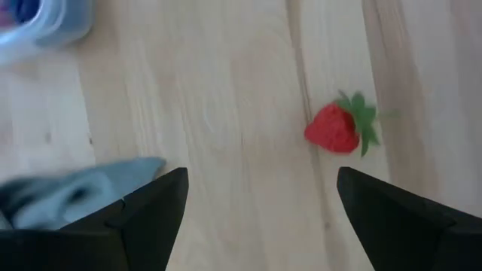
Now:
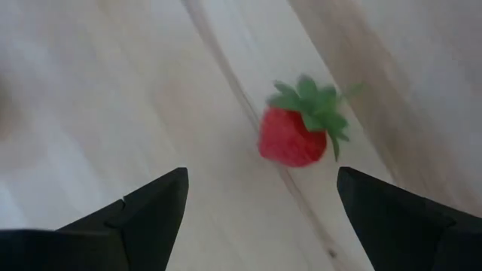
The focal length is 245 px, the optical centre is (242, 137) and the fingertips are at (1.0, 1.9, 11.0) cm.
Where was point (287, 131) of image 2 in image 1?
[338, 125]
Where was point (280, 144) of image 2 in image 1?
[330, 133]
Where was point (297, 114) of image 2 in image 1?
[349, 115]
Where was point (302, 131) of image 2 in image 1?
[349, 128]
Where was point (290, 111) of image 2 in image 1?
[345, 113]
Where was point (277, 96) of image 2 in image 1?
[339, 98]
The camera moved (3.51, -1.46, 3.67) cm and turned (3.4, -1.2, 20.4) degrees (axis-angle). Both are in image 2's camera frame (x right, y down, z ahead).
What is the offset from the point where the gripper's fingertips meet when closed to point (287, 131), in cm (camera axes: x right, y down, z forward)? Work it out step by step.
In image 1: (338, 125)
Lens distortion: small
Corrected for the turn = (338, 125) rotated by (-3.4, 1.2, -20.4) degrees = (336, 106)
Disparity in x = 336 - 287 = 49 px
Pixels from centre = 336 - 242 = 94 px
Depth = (focal length * move right - pixels from centre * move ahead) / disparity = (245 * 3.51 - 94 * 3.67) / 49 = (859.95 - 344.98) / 49 = 514.97 / 49 = 10.5 cm
Right of the camera = (x - centre x) * depth / focal length = (287 - 242) * 10.5 / 245 = 1.9 cm
Down from the camera = (y - centre y) * depth / focal length = (131 - 137) * 10.5 / 245 = -0.3 cm
Offset = (right, down, depth) - fingertips = (1.9, -0.3, 10.5) - (1.0, 1.9, 11.0) = (0.9, -2.2, -0.5) cm
Between the fingers? no
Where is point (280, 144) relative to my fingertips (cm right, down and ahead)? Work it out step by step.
In image 1: (330, 133)
Lens distortion: small
Corrected for the turn = (330, 133) rotated by (-3.4, 1.2, -20.4) degrees = (331, 116)
Disparity in x = 331 - 280 = 51 px
Pixels from centre = 331 - 242 = 89 px
Depth = (focal length * move right - pixels from centre * move ahead) / disparity = (245 * 3.51 - 89 * 3.67) / 51 = (859.95 - 326.63) / 51 = 533.32 / 51 = 10.5 cm
Right of the camera = (x - centre x) * depth / focal length = (280 - 242) * 10.5 / 245 = 1.6 cm
Down from the camera = (y - centre y) * depth / focal length = (144 - 137) * 10.5 / 245 = 0.3 cm
Offset = (right, down, depth) - fingertips = (1.6, 0.3, 10.5) - (1.0, 1.9, 11.0) = (0.6, -1.6, -0.5) cm
Between the fingers? maybe
